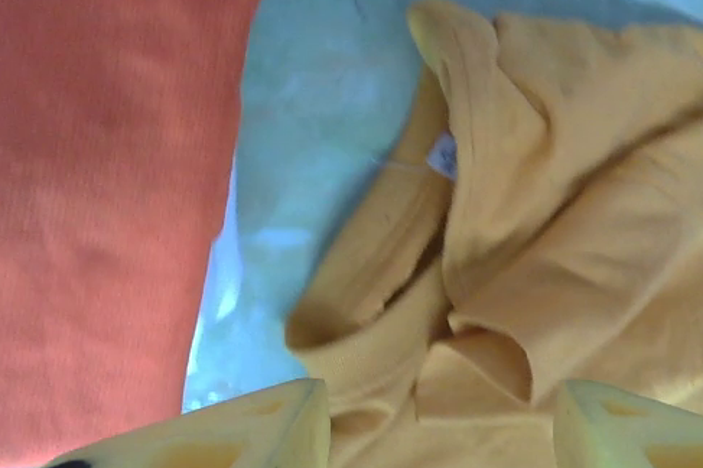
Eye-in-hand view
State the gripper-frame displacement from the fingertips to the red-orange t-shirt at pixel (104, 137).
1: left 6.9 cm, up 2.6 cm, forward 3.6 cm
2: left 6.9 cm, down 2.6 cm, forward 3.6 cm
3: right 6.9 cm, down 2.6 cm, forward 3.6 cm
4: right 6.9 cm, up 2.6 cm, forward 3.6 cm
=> 1
